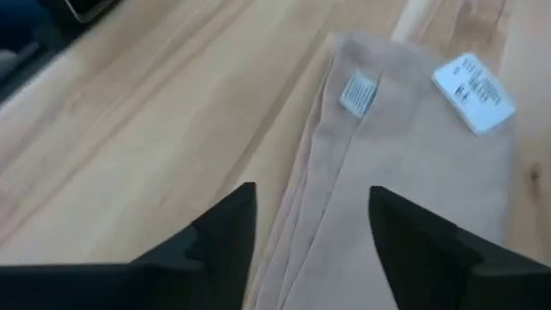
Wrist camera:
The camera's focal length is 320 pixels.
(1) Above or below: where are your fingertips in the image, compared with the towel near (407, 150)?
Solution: Below
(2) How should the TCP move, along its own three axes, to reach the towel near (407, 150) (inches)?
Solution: Right 2.8 in, down 0.8 in and forward 3.8 in
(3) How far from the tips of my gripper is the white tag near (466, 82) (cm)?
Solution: ~18.3 cm
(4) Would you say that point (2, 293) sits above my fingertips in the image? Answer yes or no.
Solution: No
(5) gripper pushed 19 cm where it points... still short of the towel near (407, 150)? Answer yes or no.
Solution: No
